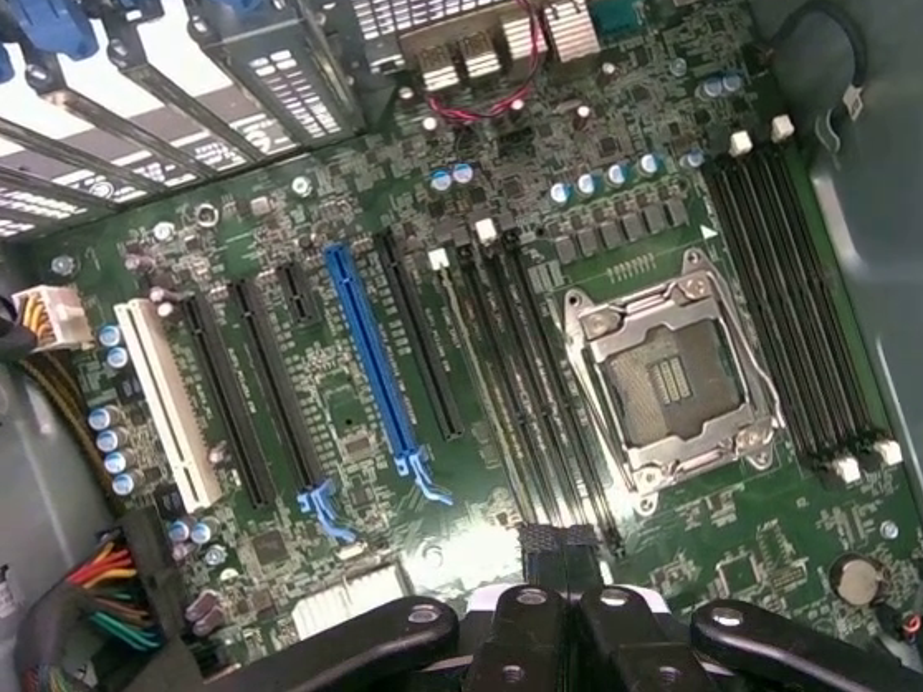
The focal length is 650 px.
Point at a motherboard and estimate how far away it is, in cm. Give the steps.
Location: (401, 345)
Edges: (173, 528), (839, 283)
Size in pixels = √((839 - 173)² + (528 - 283)²) = 710 px
Actual size ≈ 30.2 cm
Depth = focal length · actual size / size in pixels = 650 · 30.2 / 710 = 27.6 cm
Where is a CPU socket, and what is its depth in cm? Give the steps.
Location: (677, 386)
Edges: (638, 292), (710, 469)
Size in pixels = √((710 - 638)² + (469 - 292)²) = 191 px
Actual size ≈ 8.3 cm
Depth = focal length · actual size / size in pixels = 650 · 8.3 / 191 = 28.2 cm
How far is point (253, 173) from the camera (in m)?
0.272
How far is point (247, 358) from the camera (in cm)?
26.9
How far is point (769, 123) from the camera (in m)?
0.278
